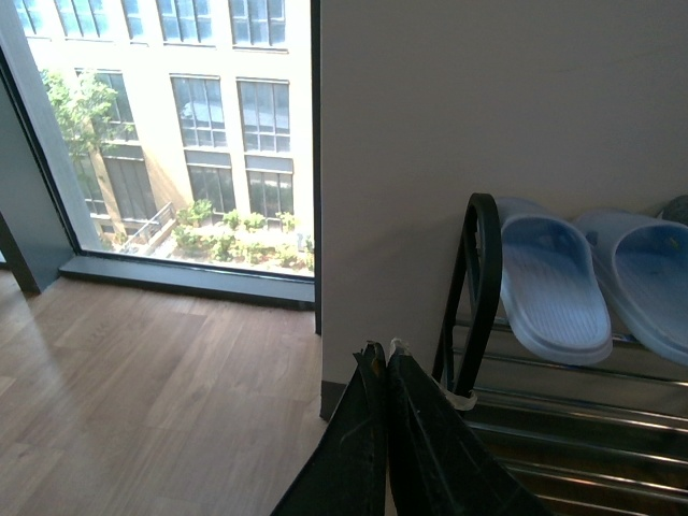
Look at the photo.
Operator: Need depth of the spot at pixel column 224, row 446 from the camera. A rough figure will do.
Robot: I'd say 82 cm.
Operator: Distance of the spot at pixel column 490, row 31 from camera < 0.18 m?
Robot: nope
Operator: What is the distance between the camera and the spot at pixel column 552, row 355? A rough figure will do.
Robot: It's about 34 cm away.
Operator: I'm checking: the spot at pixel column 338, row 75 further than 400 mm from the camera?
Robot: yep
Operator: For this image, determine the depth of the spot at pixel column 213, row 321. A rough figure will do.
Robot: Estimated at 113 cm.
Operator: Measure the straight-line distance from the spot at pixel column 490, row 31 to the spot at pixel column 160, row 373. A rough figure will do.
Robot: approx 93 cm
